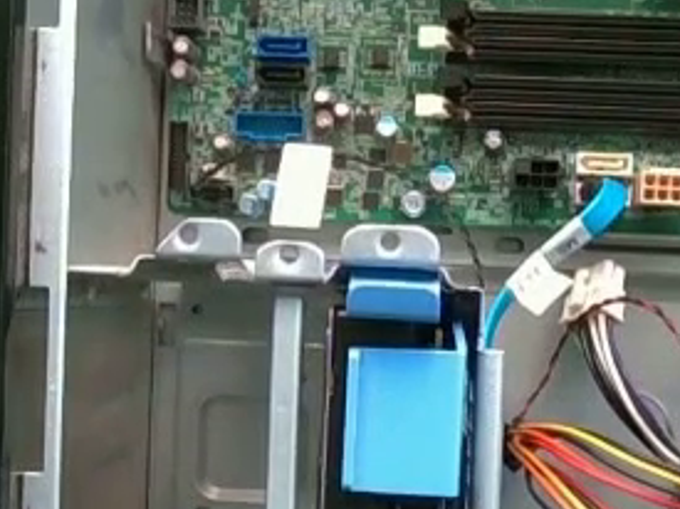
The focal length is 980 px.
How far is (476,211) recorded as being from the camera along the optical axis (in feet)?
1.022

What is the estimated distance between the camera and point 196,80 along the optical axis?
0.317 m

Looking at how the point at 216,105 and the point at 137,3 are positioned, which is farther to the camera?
the point at 216,105

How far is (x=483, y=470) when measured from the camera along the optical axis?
18.0cm

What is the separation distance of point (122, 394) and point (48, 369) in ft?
0.424

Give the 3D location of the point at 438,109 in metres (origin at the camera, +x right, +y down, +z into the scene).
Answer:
(0.030, -0.043, 0.295)

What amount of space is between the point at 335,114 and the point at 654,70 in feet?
0.330

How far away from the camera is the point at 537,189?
0.300m

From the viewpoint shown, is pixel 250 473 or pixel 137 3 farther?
pixel 250 473

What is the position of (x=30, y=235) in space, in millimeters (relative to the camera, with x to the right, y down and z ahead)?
(-52, -3, 167)

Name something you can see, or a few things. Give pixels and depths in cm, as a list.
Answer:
- disk (404,411): 17.2 cm

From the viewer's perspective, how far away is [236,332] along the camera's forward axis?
1.079 ft

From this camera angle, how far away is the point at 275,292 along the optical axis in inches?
7.00

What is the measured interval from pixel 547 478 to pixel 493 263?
0.081m

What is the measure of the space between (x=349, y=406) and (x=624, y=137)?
0.573ft

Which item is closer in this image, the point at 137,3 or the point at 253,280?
the point at 253,280

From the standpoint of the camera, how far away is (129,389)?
0.303 metres

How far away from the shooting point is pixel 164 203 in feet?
1.051
